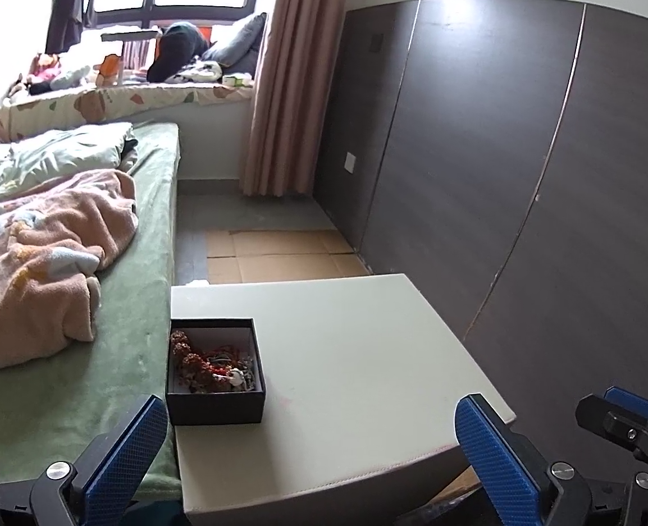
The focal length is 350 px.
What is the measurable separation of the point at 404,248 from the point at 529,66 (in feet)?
2.597

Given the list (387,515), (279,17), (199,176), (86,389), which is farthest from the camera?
(199,176)

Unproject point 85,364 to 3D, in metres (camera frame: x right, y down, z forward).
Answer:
(-0.307, 0.124, 0.353)

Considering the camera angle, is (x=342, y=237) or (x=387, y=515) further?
(x=342, y=237)

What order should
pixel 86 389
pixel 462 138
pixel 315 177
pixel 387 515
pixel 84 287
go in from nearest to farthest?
pixel 86 389 → pixel 84 287 → pixel 387 515 → pixel 462 138 → pixel 315 177

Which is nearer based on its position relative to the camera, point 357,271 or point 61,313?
point 61,313

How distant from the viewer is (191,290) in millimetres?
525

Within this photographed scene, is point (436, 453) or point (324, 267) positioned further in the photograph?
point (324, 267)

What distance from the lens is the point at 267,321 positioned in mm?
499

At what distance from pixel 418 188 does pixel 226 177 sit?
3.972 feet

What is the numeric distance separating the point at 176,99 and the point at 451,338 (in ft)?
5.725

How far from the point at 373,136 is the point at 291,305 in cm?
113.2

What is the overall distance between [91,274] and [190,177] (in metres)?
1.548

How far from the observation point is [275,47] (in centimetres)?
147.1

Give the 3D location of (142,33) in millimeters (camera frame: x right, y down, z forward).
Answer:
(-946, -1276, 1376)

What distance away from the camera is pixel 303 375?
0.427m

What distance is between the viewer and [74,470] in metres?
0.057

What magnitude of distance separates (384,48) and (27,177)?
142.0 centimetres

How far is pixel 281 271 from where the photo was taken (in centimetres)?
141.9

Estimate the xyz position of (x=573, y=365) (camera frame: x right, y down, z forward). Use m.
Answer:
(0.577, 0.217, 0.618)

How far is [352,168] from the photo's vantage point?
64.36 inches

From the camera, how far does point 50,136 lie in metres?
0.834

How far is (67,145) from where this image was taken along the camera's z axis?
793mm
